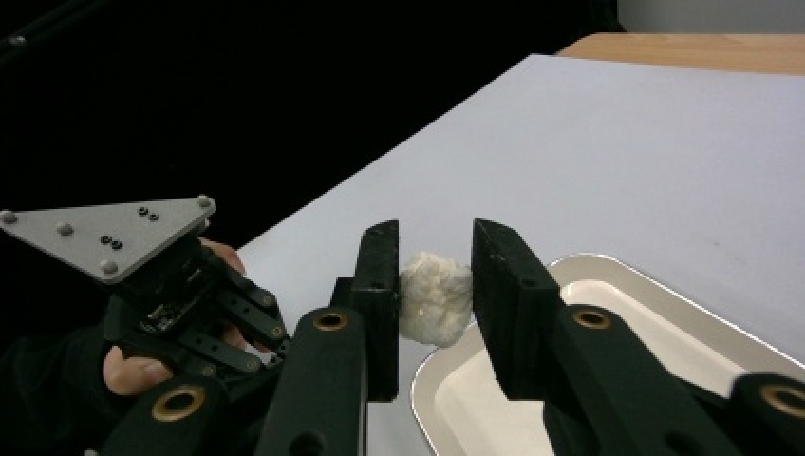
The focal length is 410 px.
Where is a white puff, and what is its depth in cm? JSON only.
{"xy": [433, 278], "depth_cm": 9.2}
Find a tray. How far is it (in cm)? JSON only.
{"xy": [473, 422], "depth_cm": 23.0}
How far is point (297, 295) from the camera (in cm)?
40.2
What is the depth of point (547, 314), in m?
0.073
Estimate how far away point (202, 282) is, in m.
0.266
